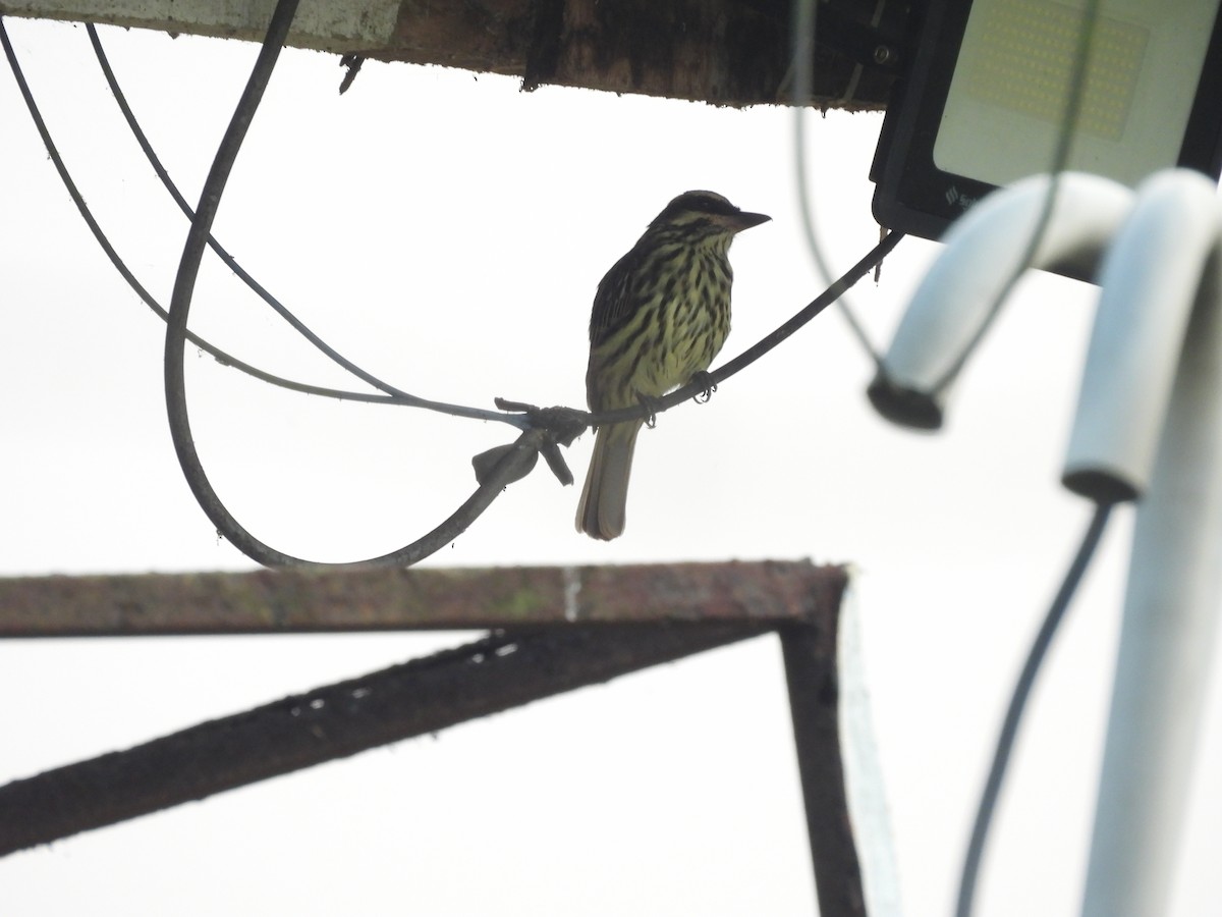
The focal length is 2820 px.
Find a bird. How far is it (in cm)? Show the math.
Location: (655, 335)
Edge pixels: (579, 531), (709, 191)
Span in the image = √((709 - 579)² + (531 - 191)²) = 364 px
Actual span ≈ 18.0 cm
Distance = focal length × actual span / span in the image = 2820 × 18.0 / 364 = 139.5 cm
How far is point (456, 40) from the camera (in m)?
1.05
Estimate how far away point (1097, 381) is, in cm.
57.2
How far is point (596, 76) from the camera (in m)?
1.07
